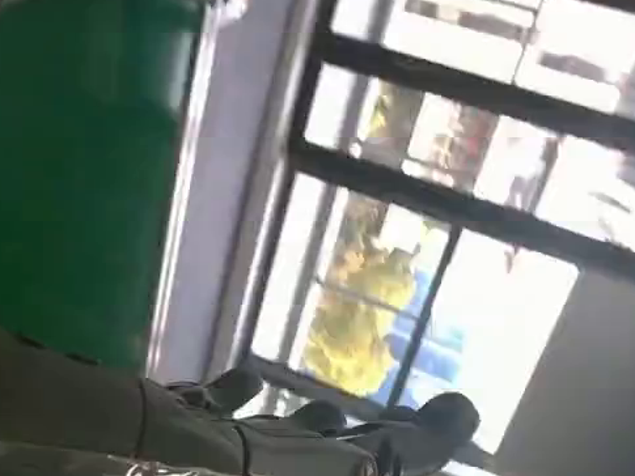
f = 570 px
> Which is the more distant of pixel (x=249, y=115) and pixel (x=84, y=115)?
pixel (x=249, y=115)
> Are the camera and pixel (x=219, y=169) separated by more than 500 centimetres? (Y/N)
N
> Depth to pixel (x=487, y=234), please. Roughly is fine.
246 centimetres
